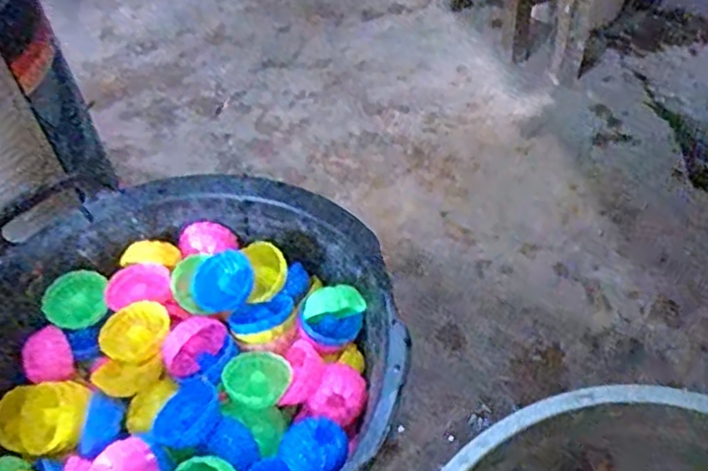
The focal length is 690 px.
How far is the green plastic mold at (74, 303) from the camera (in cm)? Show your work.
Endpoints: (40, 307), (107, 308)
Actual size ≈ 6.7 cm
Size in pixels = sqrt((107 - 40)^2 + (308 - 307)^2) = 67 px
Depth = focal length * actual size / size in pixels = 690 * 6.7 / 67 = 69.0 cm
